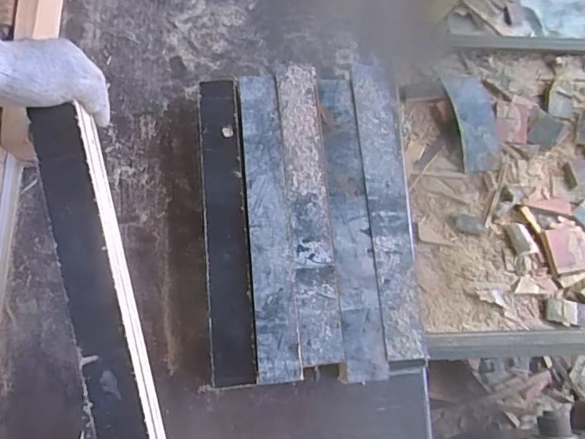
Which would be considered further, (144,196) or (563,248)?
(563,248)

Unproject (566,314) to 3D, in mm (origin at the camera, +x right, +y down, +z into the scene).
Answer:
(387, 134, 669)

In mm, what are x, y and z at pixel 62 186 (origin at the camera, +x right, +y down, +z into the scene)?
(-224, -32, 460)

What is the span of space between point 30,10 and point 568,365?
1230 mm

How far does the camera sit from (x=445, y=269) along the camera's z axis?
0.683 meters

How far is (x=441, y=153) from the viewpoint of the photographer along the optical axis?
0.745 metres

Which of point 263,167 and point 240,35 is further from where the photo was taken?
point 240,35

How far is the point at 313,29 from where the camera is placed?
72.0cm

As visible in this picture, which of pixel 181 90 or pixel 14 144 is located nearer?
pixel 14 144

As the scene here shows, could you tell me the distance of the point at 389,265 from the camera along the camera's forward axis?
0.559 meters

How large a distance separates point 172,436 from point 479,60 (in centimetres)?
72.3

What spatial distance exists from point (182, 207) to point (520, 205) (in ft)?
1.648

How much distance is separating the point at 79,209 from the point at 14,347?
22.9 centimetres

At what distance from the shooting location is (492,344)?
641mm

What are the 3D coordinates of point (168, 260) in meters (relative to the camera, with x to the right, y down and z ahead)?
(-0.158, 0.052, 0.604)

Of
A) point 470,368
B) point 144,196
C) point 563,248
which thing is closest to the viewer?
point 144,196

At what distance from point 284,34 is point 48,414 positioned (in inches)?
23.28

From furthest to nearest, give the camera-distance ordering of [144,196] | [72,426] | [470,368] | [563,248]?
[470,368] → [563,248] → [144,196] → [72,426]

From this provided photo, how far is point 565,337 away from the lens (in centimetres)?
64.6

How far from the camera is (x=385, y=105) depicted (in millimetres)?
622

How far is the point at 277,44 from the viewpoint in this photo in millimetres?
705

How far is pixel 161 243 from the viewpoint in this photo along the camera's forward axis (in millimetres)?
610

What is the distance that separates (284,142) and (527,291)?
1.336 ft
